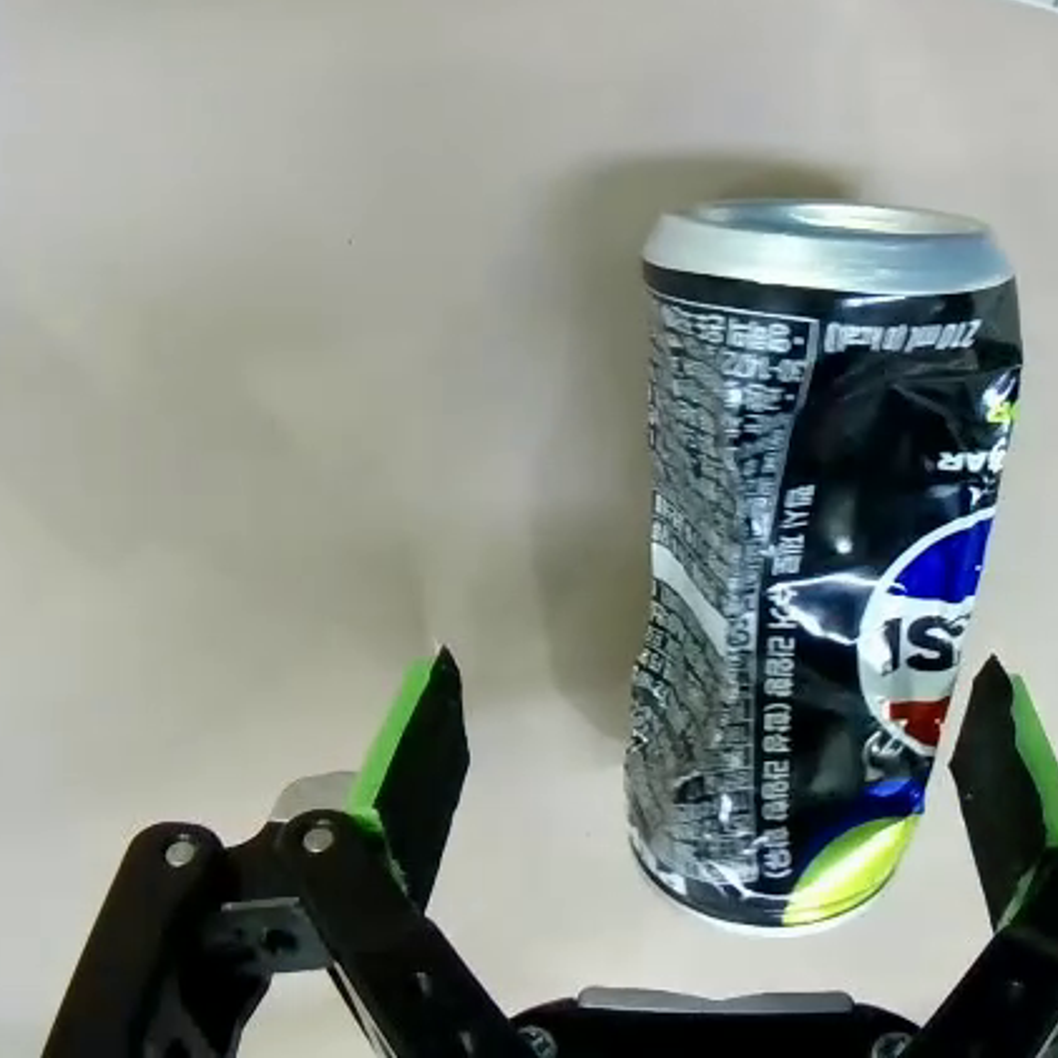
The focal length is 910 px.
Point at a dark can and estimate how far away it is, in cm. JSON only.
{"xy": [810, 579], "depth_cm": 12.2}
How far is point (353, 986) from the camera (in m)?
0.077
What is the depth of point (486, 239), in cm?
13.6
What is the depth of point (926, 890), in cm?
22.5
